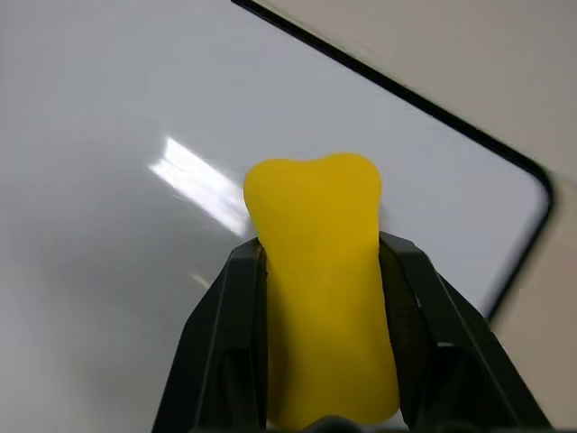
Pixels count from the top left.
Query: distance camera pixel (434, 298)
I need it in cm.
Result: 6.8 centimeters
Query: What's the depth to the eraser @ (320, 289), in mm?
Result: 86 millimeters
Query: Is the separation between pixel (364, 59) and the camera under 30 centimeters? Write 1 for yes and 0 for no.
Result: 1
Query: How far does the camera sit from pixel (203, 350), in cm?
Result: 6.1 centimeters
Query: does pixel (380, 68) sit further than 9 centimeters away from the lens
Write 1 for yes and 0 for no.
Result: 1
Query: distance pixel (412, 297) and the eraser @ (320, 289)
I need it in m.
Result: 0.023 meters
